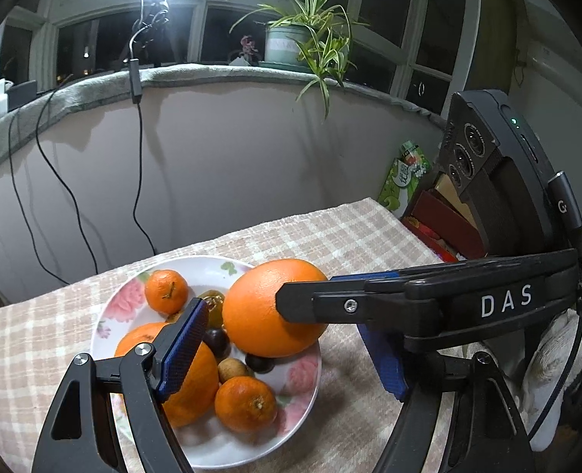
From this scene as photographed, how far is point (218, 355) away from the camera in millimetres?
160

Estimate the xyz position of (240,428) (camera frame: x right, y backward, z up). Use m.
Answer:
(-0.029, -0.102, -0.113)

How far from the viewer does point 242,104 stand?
1.159ft

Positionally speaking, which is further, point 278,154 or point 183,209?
point 278,154

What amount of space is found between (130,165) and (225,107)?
183mm

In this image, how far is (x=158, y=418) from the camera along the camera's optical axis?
0.137ft

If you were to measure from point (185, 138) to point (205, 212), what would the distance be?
0.163 m

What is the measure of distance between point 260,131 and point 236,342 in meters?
0.381

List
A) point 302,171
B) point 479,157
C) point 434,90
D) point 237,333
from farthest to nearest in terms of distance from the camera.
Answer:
point 434,90 > point 302,171 > point 237,333 > point 479,157

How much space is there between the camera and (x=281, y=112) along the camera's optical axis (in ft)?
1.335

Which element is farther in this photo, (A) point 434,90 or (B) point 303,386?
(A) point 434,90

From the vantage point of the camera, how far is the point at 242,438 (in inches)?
4.30

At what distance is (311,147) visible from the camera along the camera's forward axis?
508 millimetres

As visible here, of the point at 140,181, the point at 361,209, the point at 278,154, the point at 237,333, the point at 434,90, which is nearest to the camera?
the point at 237,333

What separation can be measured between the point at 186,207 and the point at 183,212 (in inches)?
0.49

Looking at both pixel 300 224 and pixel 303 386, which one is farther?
pixel 300 224

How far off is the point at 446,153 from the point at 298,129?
1.252 feet

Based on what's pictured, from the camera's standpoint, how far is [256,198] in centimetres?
51.3

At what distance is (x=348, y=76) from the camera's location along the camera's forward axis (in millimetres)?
1270

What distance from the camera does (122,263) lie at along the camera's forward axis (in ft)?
1.303

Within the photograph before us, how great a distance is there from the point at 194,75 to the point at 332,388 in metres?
0.423

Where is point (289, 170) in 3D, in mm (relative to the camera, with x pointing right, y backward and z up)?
(-3, -515, 146)

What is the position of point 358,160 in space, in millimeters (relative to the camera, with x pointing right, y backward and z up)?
(194, -630, 217)
